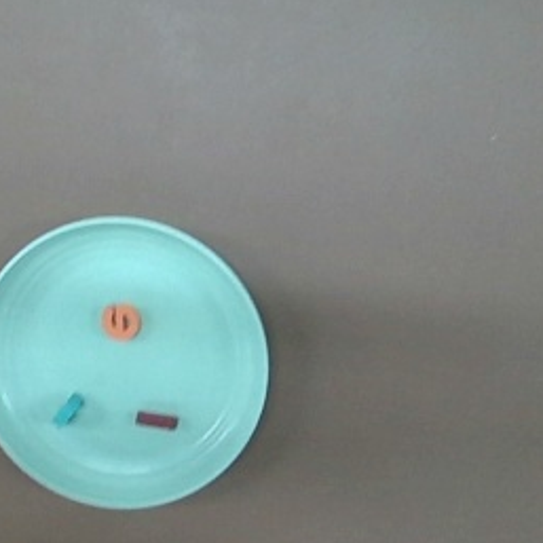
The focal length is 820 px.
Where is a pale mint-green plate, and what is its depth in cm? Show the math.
Location: (197, 364)
Edges: (120, 218), (120, 508)
Span in the image = 508 − 218 = 290 px
Real span ≈ 19.7 cm
Distance = focal length × real span / span in the image = 820 × 19.7 / 290 = 55.7 cm
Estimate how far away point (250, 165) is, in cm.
52.9
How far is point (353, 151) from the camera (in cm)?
52.1
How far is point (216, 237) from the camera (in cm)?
54.0
